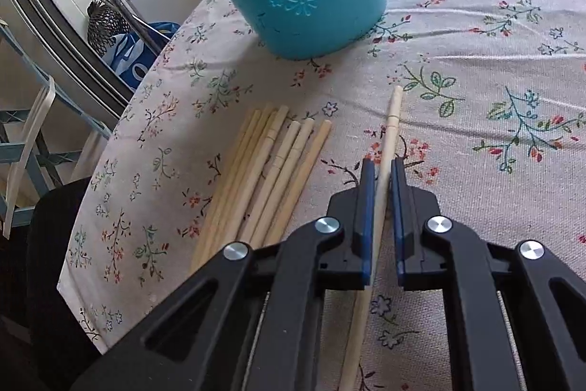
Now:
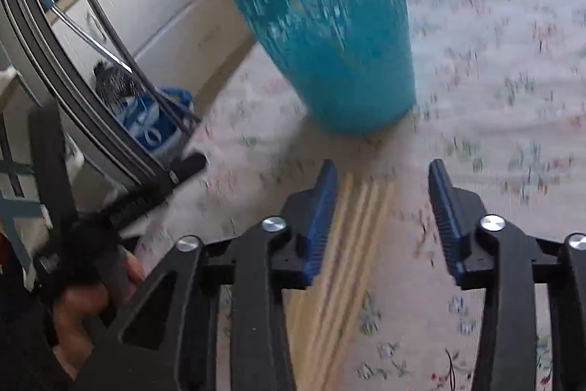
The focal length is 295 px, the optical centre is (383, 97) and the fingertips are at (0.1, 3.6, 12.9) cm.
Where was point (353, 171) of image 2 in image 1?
[289, 104]
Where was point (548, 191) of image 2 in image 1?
[543, 159]
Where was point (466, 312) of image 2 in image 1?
[393, 318]
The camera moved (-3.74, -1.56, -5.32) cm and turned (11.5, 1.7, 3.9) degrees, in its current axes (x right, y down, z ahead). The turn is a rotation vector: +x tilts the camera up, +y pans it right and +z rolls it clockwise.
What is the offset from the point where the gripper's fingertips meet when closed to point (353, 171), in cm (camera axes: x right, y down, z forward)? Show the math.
Same point in image 1: (289, 104)
Lens distortion: small
With the camera's turn undone = (289, 104) rotated by (-11.5, -1.7, -3.9) degrees = (279, 172)
Parallax in x = 279 - 353 = -74 px
Pixels from centre = 279 - 383 = -104 px
Depth = (focal length * move right - pixels from centre * move ahead) / parallax = (295 * (-3.74) - (-104) * (-5.32)) / (-74) = (-1103.3 - 553.28) / (-74) = -1656.58 / (-74) = 22.4 cm
Right of the camera: about -2.3 cm
Down from the camera: about 5.8 cm
From the fingertips = (right, down, depth) - fingertips = (-2.3, 5.8, 22.4) - (0.1, 3.6, 12.9) = (-2.4, 2.2, 9.5) cm
Between the fingers? no
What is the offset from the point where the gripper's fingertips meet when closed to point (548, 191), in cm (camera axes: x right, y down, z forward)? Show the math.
Same point in image 1: (543, 159)
Lens distortion: too large to triangulate
Depth: about 16.4 cm
Right of the camera: about 10.9 cm
Down from the camera: about 6.2 cm
From the fingertips = (right, down, depth) - fingertips = (10.9, 6.2, 16.4) - (0.1, 3.6, 12.9) = (10.8, 2.6, 3.5) cm
Between the fingers? no
